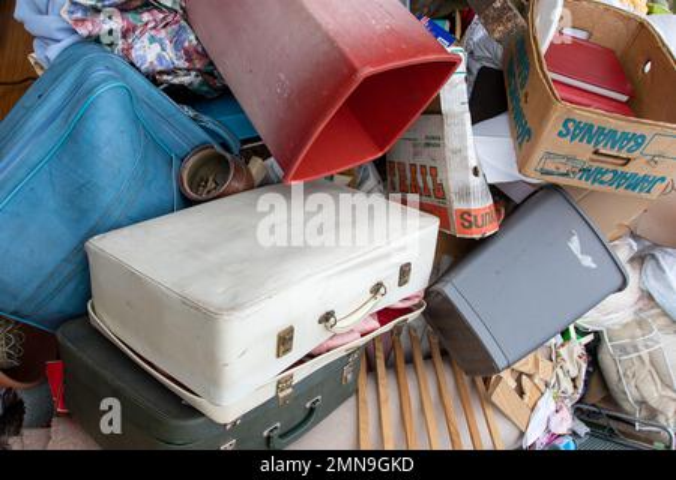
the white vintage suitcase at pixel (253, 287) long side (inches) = 22.3
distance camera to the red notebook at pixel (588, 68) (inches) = 61.4
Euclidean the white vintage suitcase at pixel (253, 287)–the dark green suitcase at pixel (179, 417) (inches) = 9.5
